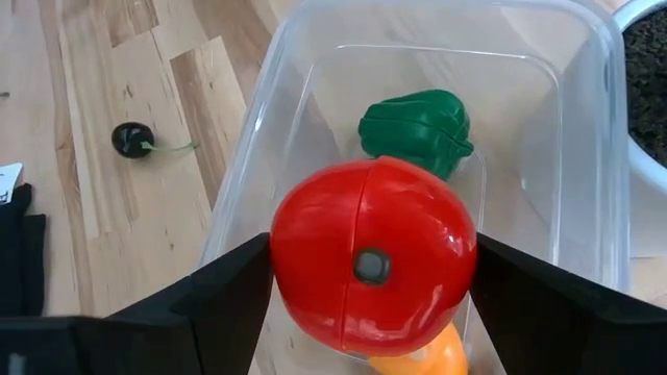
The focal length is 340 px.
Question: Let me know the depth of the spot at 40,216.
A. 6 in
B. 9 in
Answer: B.

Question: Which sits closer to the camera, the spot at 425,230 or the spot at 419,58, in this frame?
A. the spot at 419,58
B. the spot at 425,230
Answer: B.

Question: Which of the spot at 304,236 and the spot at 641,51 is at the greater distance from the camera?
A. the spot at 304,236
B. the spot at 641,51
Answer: B.

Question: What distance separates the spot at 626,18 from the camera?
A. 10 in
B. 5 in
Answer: B.

